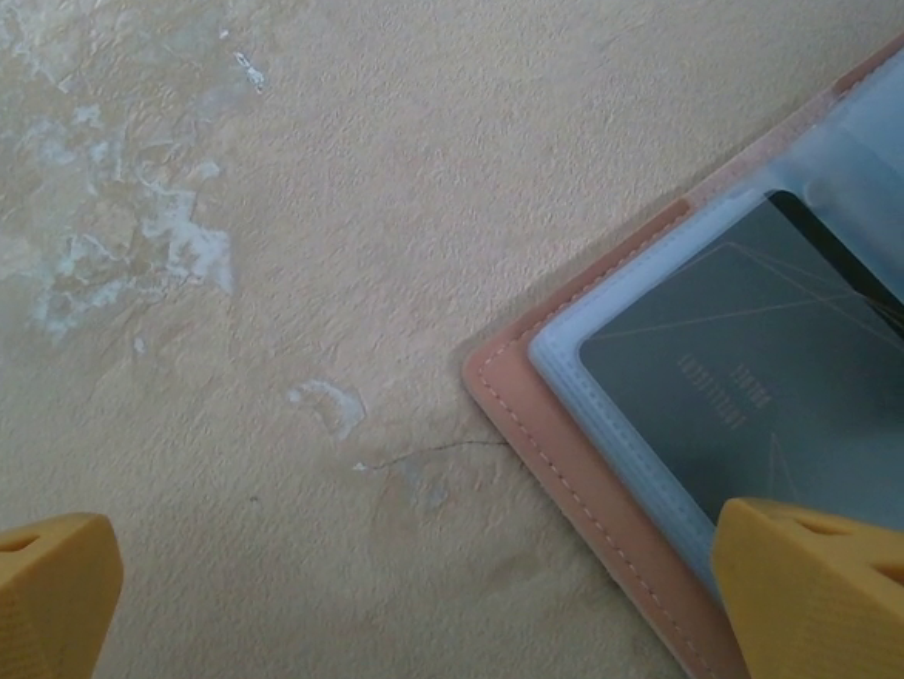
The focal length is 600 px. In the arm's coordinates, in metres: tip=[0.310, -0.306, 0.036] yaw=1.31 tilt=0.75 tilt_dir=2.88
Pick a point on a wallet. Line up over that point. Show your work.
Wallet: at (836, 145)
Spot straight below the gripper: (409, 526)
Gap right in the picture ≈ 0.088 m
Gap up in the picture ≈ 0.075 m
Picture right, in the arm's axes = (cos(yaw), sin(yaw)) = (cos(1.31), sin(1.31)) = (0.258, 0.966)
Picture up, in the arm's axes = (-sin(yaw), cos(yaw)) = (-0.966, 0.258)
Move = gap right × picture right + gap up × picture up = 0.088 × (0.258, 0.966) + 0.075 × (-0.966, 0.258) = (-0.050, 0.104) m
Goal = tip + move = (0.310, -0.306) + (-0.050, 0.104) = (0.260, -0.202) m
Length of the move = √((-0.050)² + 0.104²) = 0.115 m
Lined up before the move (within 0.02 m)? 0.115 ≥ 0.02, so no
